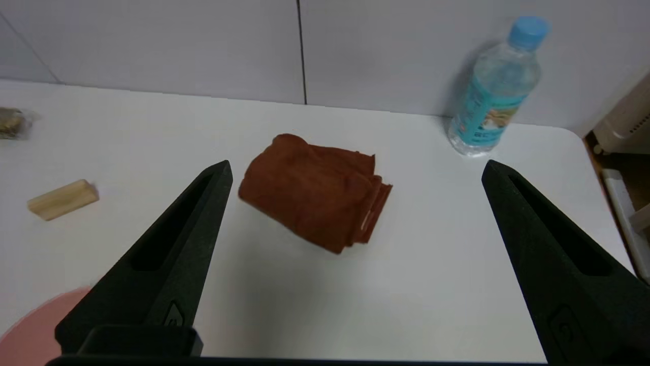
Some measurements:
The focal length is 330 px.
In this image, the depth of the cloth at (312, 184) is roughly 37.9 centimetres.
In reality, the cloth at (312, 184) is 16.3 centimetres wide.
